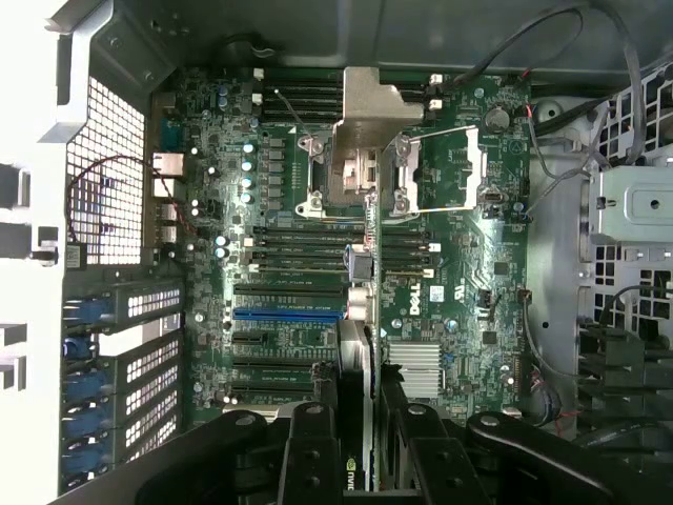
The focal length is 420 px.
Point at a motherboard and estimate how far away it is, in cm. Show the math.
Pixel: (274, 251)
Edges: (162, 247), (525, 247)
Span in the image = 525 - 162 = 363 px
Actual span ~ 29.4 cm
Depth = focal length * actual span / span in the image = 420 * 29.4 / 363 = 34.0 cm
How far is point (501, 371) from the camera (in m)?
0.337
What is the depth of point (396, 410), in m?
0.113
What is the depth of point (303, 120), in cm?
33.9
